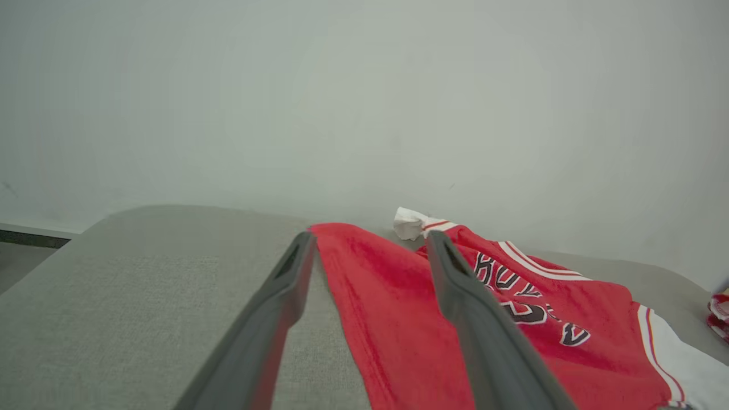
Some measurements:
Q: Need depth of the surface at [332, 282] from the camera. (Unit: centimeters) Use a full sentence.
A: The distance from the camera to the surface at [332, 282] comes out to 28.3 cm.
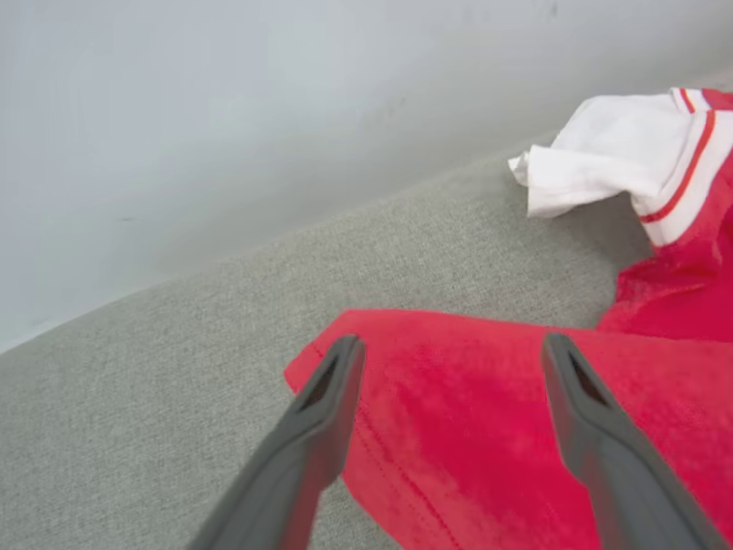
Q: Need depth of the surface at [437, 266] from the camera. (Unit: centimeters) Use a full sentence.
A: The distance from the camera to the surface at [437, 266] comes out to 19.5 cm.
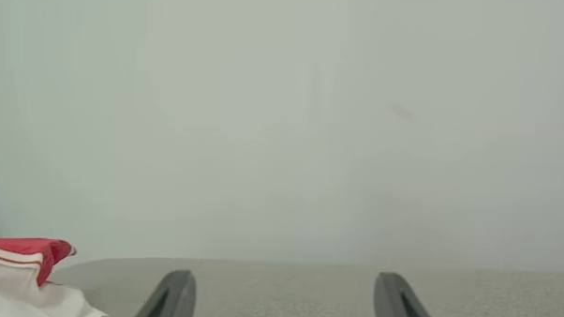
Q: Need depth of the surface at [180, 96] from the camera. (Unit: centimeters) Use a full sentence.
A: The distance from the camera to the surface at [180, 96] comes out to 74.7 cm.
